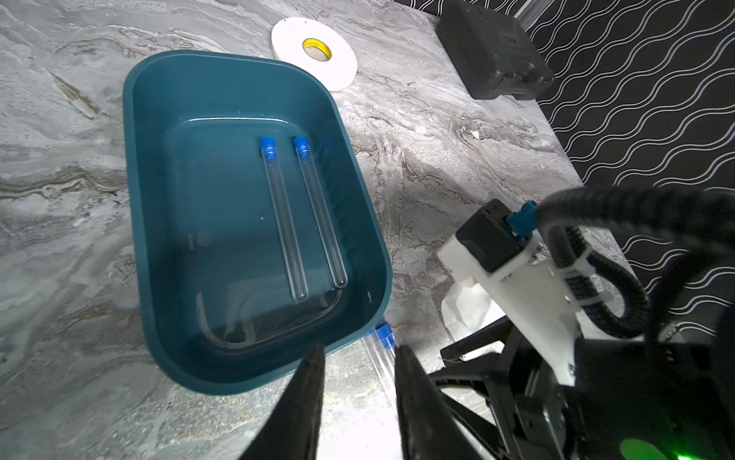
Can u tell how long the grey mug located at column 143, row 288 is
No grey mug in view
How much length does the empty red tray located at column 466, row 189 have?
Not in view
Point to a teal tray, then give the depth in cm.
column 131, row 159, 16.3 cm
